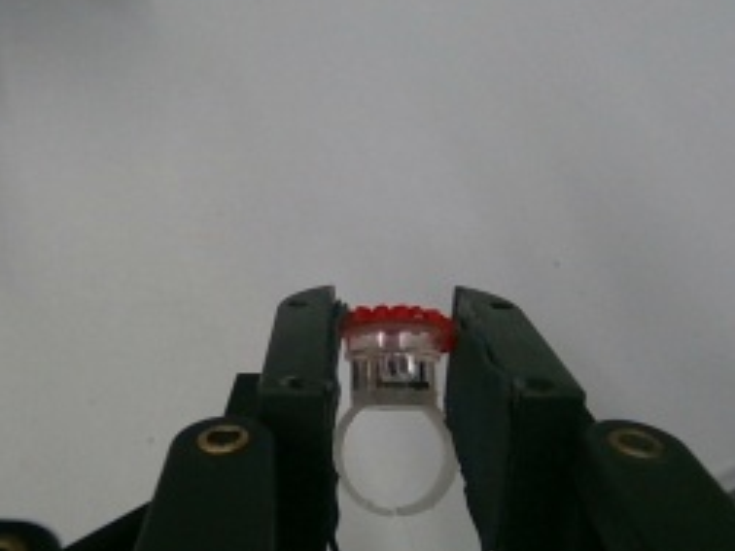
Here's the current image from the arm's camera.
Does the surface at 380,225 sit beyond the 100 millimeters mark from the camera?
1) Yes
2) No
1) Yes
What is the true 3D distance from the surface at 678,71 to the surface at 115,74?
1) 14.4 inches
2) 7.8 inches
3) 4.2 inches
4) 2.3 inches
2) 7.8 inches
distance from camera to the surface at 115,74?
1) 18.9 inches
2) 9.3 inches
2) 9.3 inches
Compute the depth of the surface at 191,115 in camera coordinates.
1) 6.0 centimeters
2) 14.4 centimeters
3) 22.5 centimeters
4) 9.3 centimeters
3) 22.5 centimeters
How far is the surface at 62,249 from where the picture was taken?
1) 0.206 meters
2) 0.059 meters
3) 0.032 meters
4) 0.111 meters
1) 0.206 meters
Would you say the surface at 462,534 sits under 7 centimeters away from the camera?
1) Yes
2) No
2) No
